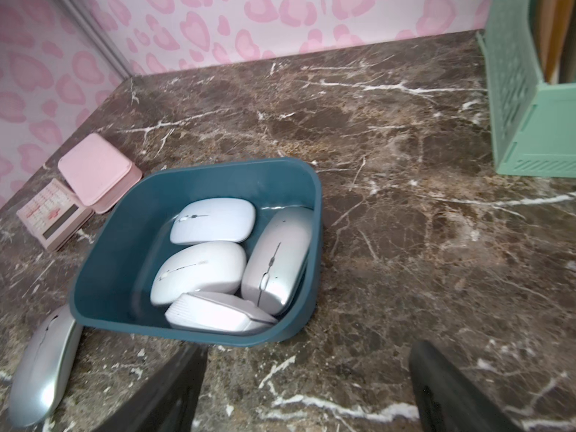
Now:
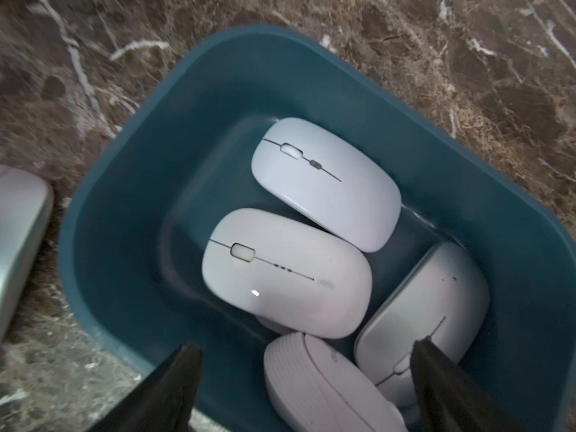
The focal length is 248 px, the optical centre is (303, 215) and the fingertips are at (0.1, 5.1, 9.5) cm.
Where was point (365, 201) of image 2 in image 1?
[224, 216]
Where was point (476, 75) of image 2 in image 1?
[287, 127]
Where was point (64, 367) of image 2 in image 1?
[93, 397]
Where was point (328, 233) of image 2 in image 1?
[208, 242]
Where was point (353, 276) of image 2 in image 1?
[222, 252]
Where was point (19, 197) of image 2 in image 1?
[67, 315]
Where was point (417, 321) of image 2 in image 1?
[266, 254]
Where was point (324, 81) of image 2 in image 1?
[189, 180]
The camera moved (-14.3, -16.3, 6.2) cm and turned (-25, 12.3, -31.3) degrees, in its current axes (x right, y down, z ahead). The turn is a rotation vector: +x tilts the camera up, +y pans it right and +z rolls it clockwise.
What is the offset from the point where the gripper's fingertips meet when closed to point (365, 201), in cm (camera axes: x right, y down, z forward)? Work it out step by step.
Match in image 1: (224, 216)
Lens distortion: small
Corrected for the turn = (224, 216) rotated by (25, -12.3, 31.3) degrees = (193, 28)
Disparity in y = 28 - 201 = -173 px
Pixels from centre = 28 - 215 = -187 px
Depth = (focal length · move down - pixels from centre · move ahead) / disparity = (248 · (-16.3) - (-187) · 6.2) / (-173) = (-4042.4 - (-1159.4)) / (-173) = -2883 / (-173) = 16.7 cm
Right of the camera = (x - centre x) · depth / focal length = (365 - 303) · 16.7 / 248 = 4.2 cm
Down from the camera = (y - centre y) · depth / focal length = (201 - 215) · 16.7 / 248 = -0.9 cm
From the fingertips = (right, down, depth) - fingertips = (4.2, -0.9, 16.7) - (0.1, 5.1, 9.5) = (4.1, -6.0, 7.2) cm
Would the fingertips close on that exact spot? no
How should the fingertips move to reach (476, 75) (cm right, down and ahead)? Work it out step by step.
Match in image 1: (287, 127)
Lens distortion: small
Corrected for the turn = (287, 127) rotated by (25, -12.3, 31.3) degrees = (322, -36)
Disparity in x = 322 - 476 = -154 px
Pixels from centre = 322 - 303 = 19 px
Depth = (focal length · move right - pixels from centre · move ahead) / disparity = (248 · (-14.3) - 19 · 6.2) / (-154) = (-3546.4 - 117.8) / (-154) = -3664.2 / (-154) = 23.8 cm
Right of the camera ≈ 16.7 cm
Down from the camera ≈ -12.6 cm
From the fingertips = (right, down, depth) - fingertips = (16.7, -12.6, 23.8) - (0.1, 5.1, 9.5) = (16.6, -17.7, 14.3) cm
Would the fingertips close on that exact spot? no
